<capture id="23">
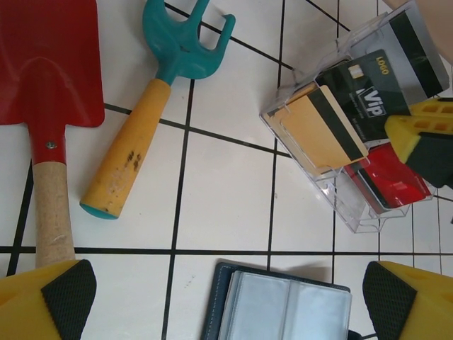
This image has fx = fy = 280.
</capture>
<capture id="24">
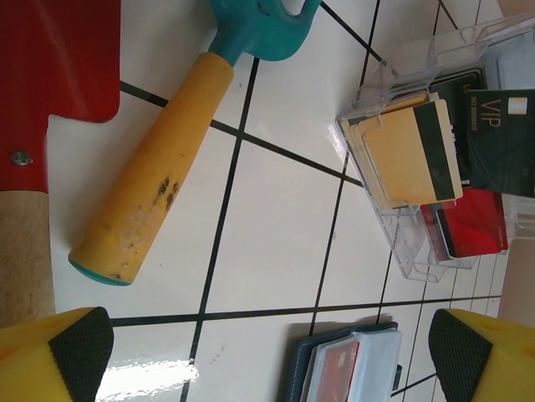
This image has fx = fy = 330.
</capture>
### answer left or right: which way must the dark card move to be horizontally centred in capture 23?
Left

